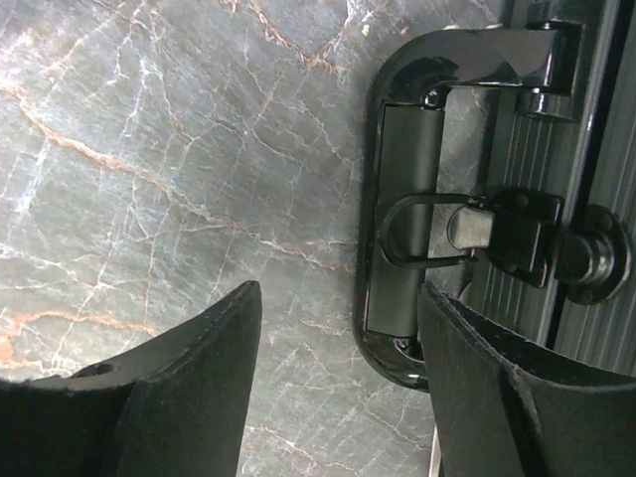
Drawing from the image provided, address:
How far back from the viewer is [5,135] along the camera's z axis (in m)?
0.128

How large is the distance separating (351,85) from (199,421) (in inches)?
4.83

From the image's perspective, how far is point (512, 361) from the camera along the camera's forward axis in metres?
0.077

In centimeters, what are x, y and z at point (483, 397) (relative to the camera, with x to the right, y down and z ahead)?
(3.1, 2.9, 7.7)

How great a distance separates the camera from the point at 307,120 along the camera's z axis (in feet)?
0.513

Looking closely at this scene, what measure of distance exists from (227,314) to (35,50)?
0.092m

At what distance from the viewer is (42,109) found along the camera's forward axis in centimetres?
12.9

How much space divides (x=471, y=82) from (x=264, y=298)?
0.108 meters

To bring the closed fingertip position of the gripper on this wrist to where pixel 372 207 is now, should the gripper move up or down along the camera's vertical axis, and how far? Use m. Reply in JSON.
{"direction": "up", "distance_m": 0.029}

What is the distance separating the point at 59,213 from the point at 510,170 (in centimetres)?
16.0

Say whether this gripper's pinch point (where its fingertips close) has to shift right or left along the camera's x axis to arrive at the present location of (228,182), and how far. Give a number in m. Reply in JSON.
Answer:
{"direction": "left", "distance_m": 0.039}

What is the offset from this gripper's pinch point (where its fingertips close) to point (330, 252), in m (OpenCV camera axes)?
(-0.002, -0.011, 0.026)

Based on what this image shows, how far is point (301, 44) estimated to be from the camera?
0.485 ft

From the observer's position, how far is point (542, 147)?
14.9 centimetres

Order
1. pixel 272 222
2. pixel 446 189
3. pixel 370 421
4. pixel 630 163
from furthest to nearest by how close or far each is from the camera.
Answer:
pixel 370 421
pixel 446 189
pixel 272 222
pixel 630 163

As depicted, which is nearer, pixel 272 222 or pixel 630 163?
pixel 630 163

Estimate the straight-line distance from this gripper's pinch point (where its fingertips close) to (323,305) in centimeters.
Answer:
3.4

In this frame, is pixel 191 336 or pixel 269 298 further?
pixel 269 298

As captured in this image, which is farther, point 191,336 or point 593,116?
point 593,116

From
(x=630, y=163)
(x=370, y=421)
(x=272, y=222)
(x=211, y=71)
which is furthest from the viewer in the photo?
(x=370, y=421)

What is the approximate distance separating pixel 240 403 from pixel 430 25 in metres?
0.149

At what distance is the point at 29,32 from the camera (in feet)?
0.403

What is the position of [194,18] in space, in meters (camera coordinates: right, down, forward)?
(-0.038, -0.068, 0.135)

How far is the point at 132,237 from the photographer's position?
0.147 m

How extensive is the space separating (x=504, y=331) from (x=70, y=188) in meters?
0.131

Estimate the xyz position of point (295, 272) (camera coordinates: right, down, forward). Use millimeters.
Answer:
(-9, 14, 172)

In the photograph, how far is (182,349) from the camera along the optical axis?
0.088m
